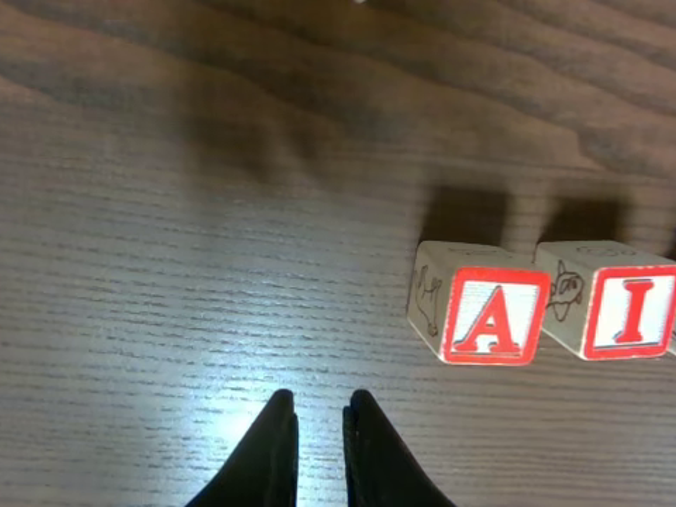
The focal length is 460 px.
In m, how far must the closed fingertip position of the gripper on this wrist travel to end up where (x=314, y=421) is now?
0.075

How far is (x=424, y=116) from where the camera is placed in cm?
14.2

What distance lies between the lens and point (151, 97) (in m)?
0.127

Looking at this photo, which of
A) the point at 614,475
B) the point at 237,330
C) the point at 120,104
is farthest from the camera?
the point at 614,475

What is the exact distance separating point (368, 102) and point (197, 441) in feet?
0.419

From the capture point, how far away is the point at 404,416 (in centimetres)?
17.1

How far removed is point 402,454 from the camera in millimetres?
69

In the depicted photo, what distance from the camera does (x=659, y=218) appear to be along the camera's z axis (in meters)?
0.167

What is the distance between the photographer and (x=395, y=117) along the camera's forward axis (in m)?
0.141

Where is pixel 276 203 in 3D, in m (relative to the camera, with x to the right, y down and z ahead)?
(-0.019, -0.015, 0.141)

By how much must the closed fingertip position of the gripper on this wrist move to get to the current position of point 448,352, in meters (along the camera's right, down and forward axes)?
(0.036, -0.006, 0.036)

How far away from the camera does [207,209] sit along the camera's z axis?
138mm

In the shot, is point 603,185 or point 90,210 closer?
point 90,210

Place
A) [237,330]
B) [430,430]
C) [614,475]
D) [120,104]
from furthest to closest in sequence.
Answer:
[614,475], [430,430], [237,330], [120,104]

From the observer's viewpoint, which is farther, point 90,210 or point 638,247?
point 638,247

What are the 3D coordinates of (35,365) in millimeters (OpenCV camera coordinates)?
(-97, 36, 141)

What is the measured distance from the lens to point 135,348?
145 millimetres

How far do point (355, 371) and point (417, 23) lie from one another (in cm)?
11.4

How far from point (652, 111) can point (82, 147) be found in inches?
7.11

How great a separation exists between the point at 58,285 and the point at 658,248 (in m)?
0.205

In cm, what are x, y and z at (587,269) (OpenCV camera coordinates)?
(7.3, 0.5, 13.6)

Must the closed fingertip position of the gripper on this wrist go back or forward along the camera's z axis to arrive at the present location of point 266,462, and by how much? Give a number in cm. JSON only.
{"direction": "back", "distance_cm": 2.9}

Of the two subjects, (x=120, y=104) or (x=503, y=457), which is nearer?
(x=120, y=104)

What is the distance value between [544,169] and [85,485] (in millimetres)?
191

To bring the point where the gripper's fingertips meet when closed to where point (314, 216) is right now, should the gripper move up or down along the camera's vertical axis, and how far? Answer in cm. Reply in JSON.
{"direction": "up", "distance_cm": 4.6}

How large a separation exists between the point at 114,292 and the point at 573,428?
0.181 m

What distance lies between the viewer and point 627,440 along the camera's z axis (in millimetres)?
193
